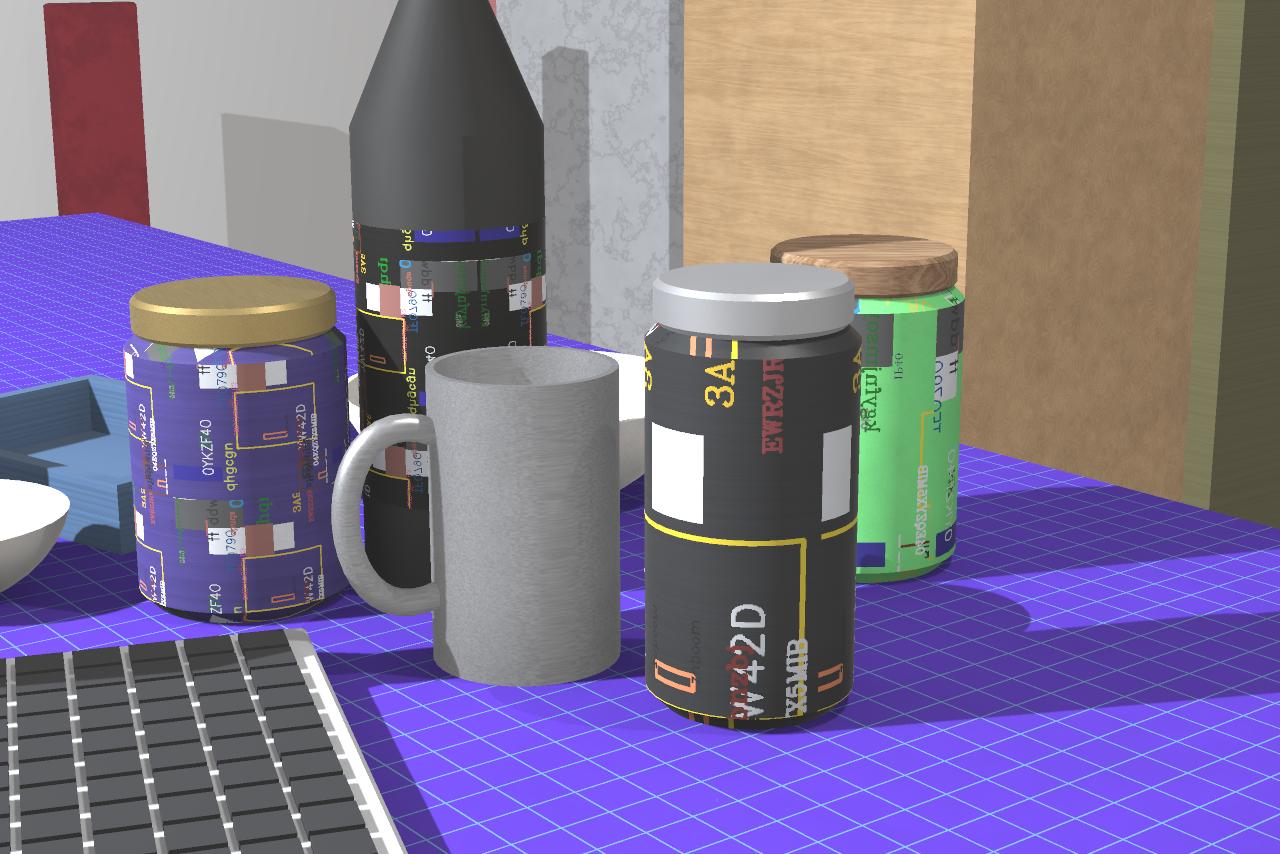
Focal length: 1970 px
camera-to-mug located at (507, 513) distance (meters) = 0.68
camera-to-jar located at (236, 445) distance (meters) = 0.74
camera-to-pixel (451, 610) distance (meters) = 0.70
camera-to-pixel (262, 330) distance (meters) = 0.74
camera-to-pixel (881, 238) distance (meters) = 0.83
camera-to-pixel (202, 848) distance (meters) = 0.54
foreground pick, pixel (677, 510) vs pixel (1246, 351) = pixel (677, 510)
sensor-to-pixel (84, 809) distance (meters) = 0.57
